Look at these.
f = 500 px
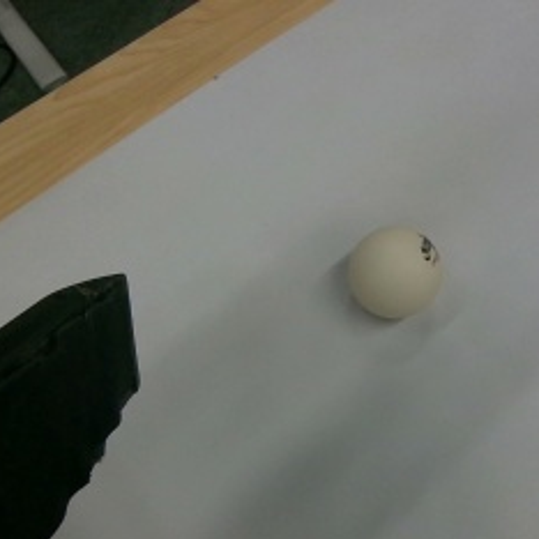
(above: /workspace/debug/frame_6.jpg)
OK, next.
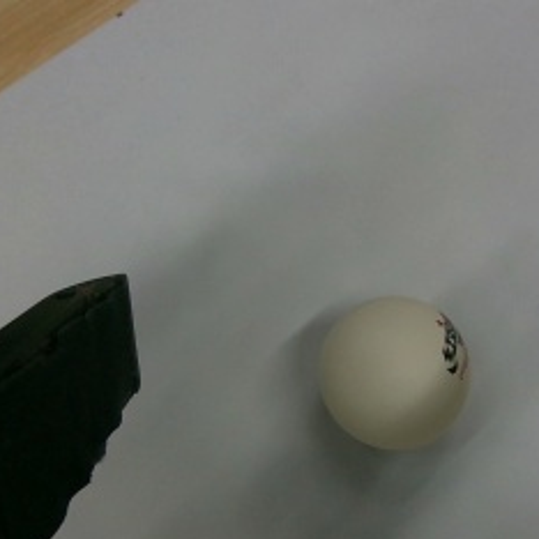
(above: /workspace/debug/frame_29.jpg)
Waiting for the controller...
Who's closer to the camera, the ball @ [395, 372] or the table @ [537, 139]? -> the ball
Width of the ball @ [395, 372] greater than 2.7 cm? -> yes
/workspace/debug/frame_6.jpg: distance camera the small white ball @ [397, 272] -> 20.2 cm
